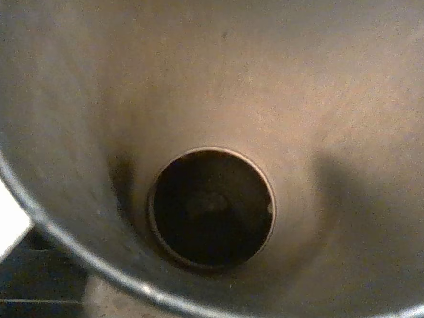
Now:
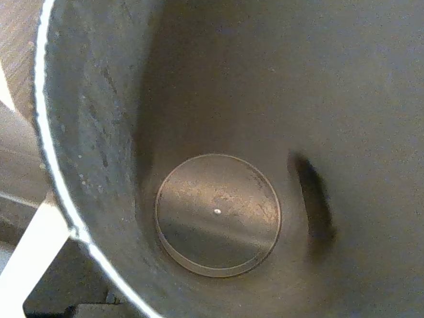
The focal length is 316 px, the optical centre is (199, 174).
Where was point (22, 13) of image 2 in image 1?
out of view
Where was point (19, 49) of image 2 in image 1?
out of view
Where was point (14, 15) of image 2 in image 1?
out of view
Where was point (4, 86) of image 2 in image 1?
out of view
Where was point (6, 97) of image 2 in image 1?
out of view
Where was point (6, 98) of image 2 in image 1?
out of view
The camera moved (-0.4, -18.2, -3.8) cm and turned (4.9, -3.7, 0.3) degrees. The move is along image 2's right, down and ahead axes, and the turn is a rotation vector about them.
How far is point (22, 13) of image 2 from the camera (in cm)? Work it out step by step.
Same point in image 1: out of view, so can't triangulate
Depth by eye ≈ 19.8 cm
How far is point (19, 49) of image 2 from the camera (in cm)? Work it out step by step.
Same point in image 1: out of view, so can't triangulate
Depth by eye ≈ 20.2 cm
